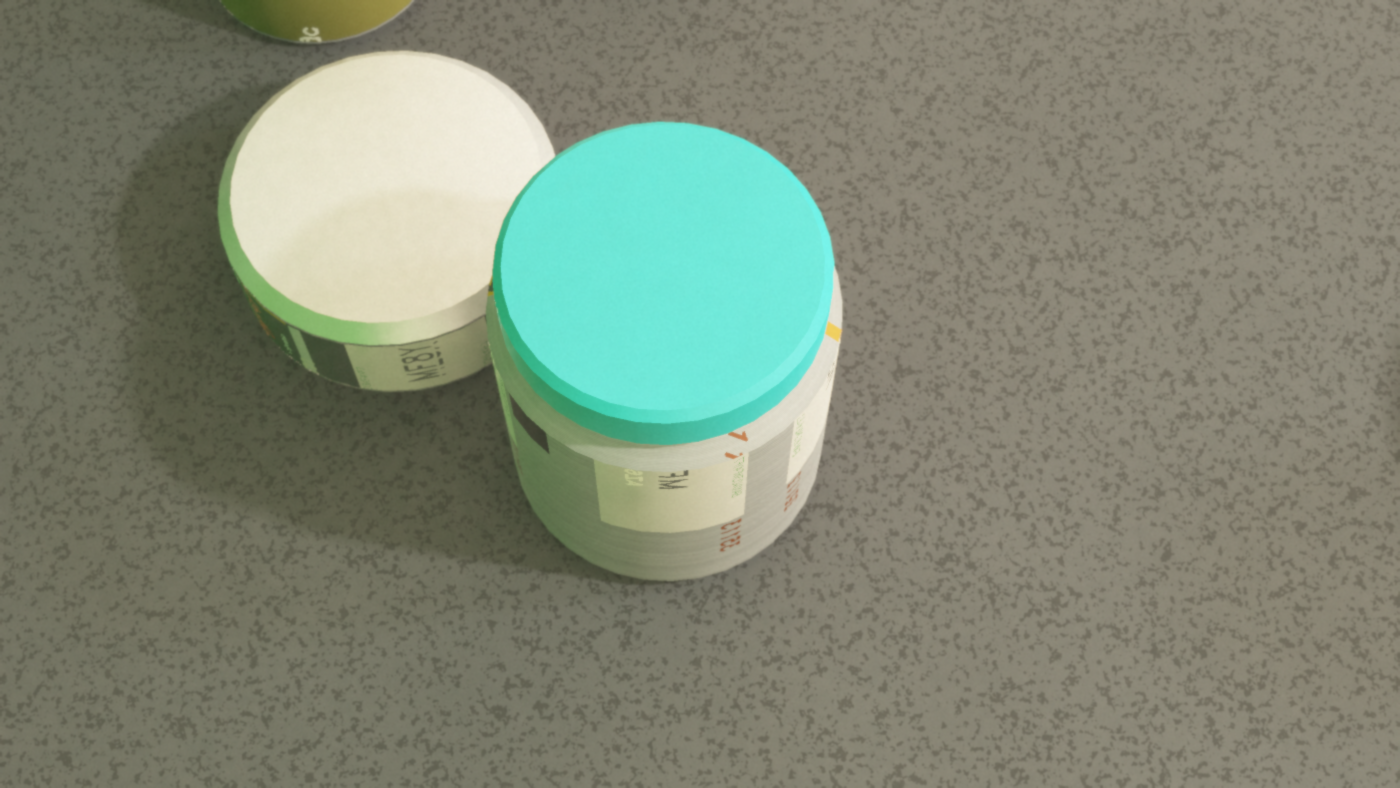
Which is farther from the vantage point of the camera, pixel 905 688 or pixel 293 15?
pixel 293 15

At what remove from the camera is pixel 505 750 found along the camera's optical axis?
43.6cm

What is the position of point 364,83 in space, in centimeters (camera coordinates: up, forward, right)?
(7.9, 47.1, -8.5)

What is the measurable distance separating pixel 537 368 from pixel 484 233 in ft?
0.295

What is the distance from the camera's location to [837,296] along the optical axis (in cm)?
40.0

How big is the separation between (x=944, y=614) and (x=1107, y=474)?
0.186 feet

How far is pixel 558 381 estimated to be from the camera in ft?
1.217

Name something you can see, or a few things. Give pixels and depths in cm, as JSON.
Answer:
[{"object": "jar", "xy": [664, 347], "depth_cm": 37.4}]

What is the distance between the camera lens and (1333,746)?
43.7 cm

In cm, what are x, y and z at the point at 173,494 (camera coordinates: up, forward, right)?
(-2.5, 46.2, -13.1)

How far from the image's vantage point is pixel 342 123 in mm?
466

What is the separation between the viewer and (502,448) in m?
0.468

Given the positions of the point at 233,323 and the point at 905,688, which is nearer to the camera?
the point at 905,688

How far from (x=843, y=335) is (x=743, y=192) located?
10.1cm

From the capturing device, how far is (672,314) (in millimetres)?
377

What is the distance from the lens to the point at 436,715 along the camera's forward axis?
1.440 feet

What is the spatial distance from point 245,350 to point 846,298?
157mm
